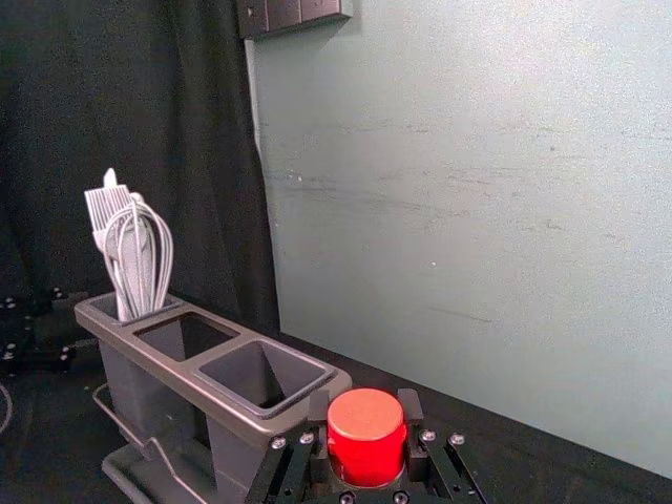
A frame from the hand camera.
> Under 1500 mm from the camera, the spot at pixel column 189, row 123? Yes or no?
Yes.
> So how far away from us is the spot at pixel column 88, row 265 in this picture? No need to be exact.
It's 834 mm away.
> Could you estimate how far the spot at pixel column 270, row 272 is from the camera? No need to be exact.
Looks like 1006 mm.
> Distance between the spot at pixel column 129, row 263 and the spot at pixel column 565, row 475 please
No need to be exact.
The distance is about 396 mm.
